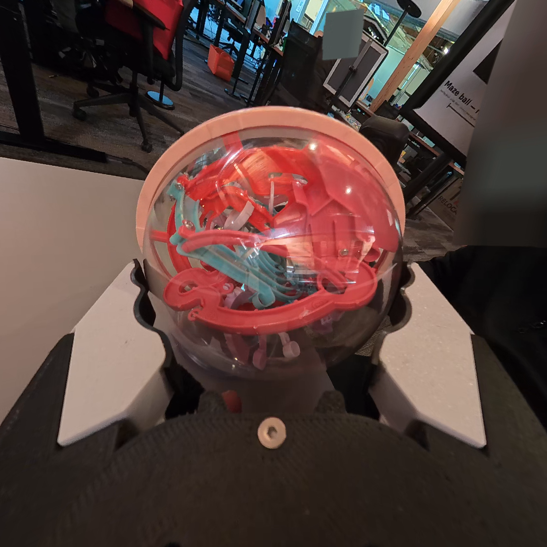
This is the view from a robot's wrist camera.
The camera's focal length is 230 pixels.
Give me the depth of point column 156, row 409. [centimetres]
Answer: Depth: 6.5 centimetres.
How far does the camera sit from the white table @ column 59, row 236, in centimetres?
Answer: I'd estimate 20.9 centimetres.
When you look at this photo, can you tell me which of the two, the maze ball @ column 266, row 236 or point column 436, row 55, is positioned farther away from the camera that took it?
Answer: It's point column 436, row 55.
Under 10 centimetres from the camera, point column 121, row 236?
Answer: nope
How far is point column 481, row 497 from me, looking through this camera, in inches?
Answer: 1.7 inches.
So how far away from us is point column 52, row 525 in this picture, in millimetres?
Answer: About 41 millimetres.
